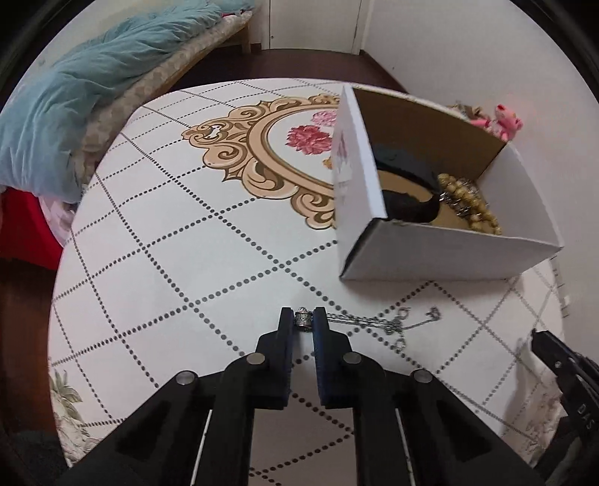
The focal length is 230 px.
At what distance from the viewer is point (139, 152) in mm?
189

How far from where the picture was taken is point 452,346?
127 millimetres

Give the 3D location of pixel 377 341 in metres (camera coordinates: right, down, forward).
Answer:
(0.047, 0.054, 0.128)

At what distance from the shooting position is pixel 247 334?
0.126 meters

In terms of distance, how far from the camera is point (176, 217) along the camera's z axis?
15.6 centimetres

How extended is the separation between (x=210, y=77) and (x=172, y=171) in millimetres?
1573

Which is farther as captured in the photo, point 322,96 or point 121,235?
point 322,96

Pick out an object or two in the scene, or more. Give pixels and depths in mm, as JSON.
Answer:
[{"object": "table", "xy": [169, 243], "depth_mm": 147}]

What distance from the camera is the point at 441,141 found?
0.160 meters

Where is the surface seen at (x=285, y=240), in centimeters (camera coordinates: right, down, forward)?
(-1.0, -0.9, 15.3)

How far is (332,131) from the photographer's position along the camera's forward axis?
0.209m

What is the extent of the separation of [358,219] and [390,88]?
5.618 feet

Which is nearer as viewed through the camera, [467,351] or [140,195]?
[467,351]

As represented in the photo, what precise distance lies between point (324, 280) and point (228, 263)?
6.2 cm

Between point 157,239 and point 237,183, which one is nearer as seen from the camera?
point 157,239

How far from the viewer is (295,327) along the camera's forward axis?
0.130m

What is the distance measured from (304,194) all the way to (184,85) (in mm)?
1648

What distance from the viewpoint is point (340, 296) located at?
0.456 feet
